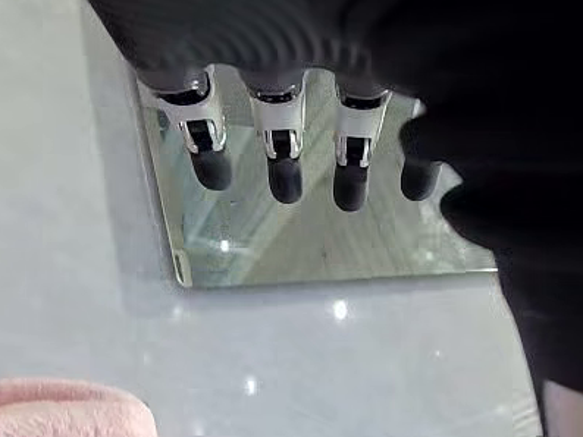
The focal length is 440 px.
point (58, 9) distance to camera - 462 mm
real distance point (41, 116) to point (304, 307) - 277 mm
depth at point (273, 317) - 402 mm
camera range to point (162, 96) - 148 mm
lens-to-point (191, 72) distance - 120 mm
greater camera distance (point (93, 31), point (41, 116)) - point (93, 31)
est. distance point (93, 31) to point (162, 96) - 384 mm
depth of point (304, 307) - 425 mm
